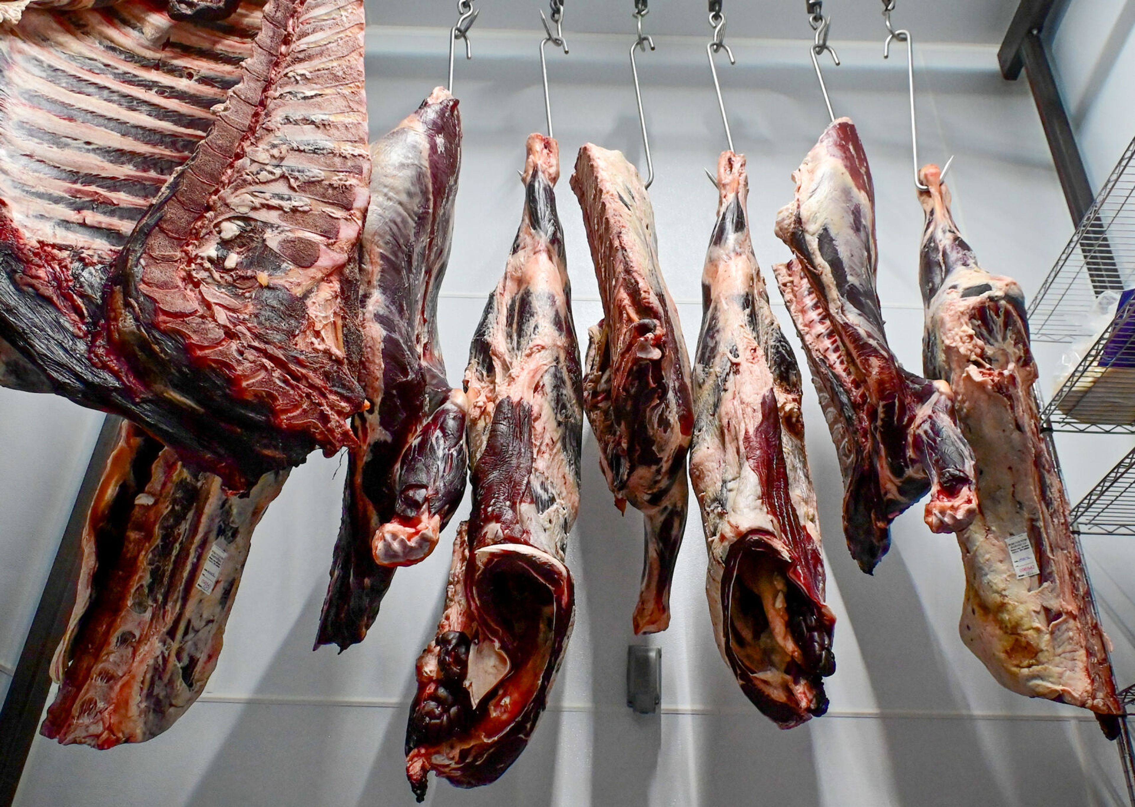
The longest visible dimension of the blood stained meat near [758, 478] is one hundred eighteen centimetres.
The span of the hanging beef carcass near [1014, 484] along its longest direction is one hundred thirty-four centimetres.
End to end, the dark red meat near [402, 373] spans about one hundred twelve centimetres.
